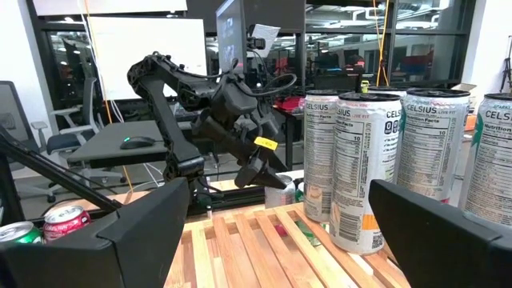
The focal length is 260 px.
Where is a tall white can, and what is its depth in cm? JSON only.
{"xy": [321, 98], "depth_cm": 27.8}
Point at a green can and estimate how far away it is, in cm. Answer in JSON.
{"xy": [18, 232], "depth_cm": 39.5}
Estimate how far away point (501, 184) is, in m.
0.21
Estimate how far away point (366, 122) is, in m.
0.22
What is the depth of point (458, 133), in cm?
24.6
